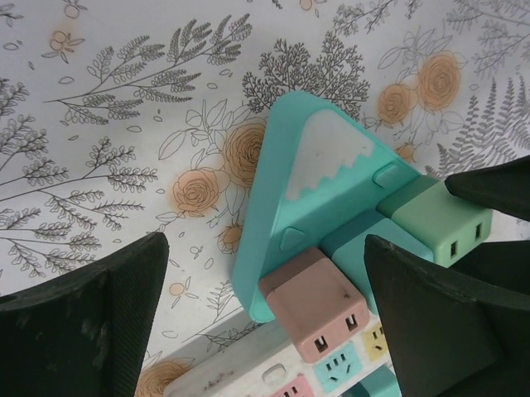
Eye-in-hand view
The answer for where the block located at (310, 178) is vertically in the image relative to the pink plug located at (319, 302) is up.
As viewed by the camera, the pink plug located at (319, 302) sits, relative to the gripper fingers, on the right.
For the block located at (310, 178) to line up with the gripper, a person would need to move it in this view to the left.
